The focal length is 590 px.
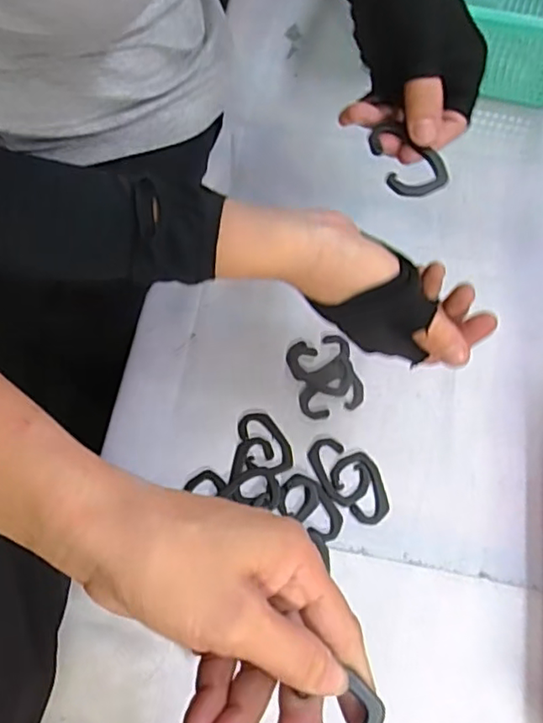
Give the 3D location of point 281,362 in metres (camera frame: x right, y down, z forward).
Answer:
(0.007, 0.001, 0.496)

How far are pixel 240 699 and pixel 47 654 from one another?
0.162m

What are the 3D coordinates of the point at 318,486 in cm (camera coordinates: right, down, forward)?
(3.5, 9.5, 44.9)

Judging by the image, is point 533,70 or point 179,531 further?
point 533,70

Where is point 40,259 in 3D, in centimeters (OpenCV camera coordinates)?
(-12.5, -5.5, 31.8)

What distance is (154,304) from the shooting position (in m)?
0.515

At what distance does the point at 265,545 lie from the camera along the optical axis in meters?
0.208

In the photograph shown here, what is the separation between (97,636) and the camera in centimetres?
40.8

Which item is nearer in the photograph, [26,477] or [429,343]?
[26,477]

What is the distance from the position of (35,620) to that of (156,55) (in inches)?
13.99

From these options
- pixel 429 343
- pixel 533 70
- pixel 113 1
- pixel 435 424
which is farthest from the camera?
pixel 533 70

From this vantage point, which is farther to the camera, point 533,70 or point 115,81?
point 533,70

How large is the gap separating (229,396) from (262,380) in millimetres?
30

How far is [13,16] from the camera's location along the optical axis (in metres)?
0.268

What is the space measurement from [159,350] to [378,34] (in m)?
0.281

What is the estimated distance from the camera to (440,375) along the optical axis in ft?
1.609

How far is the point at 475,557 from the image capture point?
43.0 centimetres

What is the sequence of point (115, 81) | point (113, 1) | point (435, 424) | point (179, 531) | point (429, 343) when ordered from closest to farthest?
1. point (179, 531)
2. point (113, 1)
3. point (429, 343)
4. point (115, 81)
5. point (435, 424)

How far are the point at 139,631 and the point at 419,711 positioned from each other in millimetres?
193

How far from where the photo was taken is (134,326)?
505 mm

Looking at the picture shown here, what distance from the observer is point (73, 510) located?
0.641 feet

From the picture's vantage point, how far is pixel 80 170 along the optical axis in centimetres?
33.4

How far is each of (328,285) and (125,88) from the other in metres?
0.195
